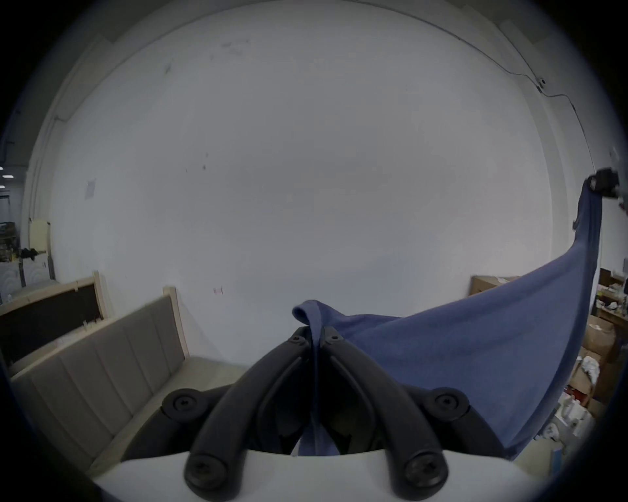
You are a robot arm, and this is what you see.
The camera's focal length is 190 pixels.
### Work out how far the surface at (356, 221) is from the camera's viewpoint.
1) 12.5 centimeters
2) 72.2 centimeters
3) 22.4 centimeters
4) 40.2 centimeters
2

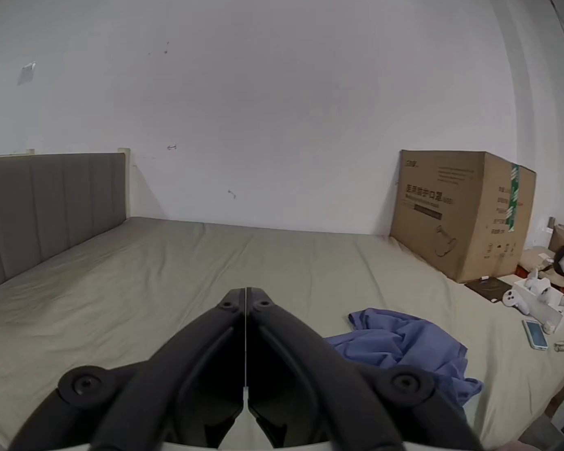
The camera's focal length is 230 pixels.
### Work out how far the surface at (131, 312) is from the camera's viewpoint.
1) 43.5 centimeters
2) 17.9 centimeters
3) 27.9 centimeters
1

